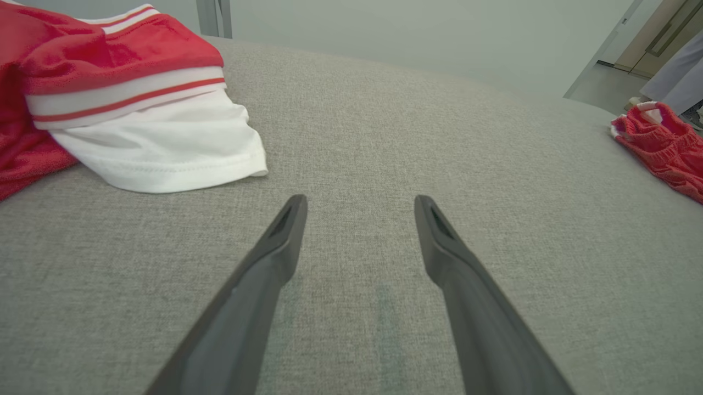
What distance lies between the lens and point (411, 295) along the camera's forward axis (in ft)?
0.444

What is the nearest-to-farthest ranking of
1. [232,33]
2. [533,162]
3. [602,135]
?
1. [533,162]
2. [602,135]
3. [232,33]

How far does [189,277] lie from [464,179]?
181 millimetres

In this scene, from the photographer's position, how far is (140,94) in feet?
0.467

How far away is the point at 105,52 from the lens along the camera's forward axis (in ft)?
0.497

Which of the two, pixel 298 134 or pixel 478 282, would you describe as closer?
pixel 478 282

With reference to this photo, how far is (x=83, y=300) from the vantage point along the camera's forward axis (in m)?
0.105

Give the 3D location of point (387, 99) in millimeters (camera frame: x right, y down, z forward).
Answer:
(35, -88, 259)

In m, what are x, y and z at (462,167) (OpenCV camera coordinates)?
(0.086, -0.017, 0.206)

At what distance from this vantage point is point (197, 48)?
0.588 feet

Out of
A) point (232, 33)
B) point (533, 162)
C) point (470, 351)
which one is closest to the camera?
point (470, 351)

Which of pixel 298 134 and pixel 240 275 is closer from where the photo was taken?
pixel 240 275

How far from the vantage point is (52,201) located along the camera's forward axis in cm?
12.5

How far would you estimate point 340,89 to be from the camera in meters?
0.253

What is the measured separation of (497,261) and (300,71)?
238mm

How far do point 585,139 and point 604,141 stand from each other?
0.036 meters

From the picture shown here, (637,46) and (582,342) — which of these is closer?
(582,342)

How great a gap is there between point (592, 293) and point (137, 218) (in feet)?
0.859

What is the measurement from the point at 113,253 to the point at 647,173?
0.475m

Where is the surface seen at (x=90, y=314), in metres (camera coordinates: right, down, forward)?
(-0.106, 0.051, 0.103)

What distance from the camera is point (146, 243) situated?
12.3cm

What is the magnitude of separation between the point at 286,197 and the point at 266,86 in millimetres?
126

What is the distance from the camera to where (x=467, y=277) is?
7.0cm
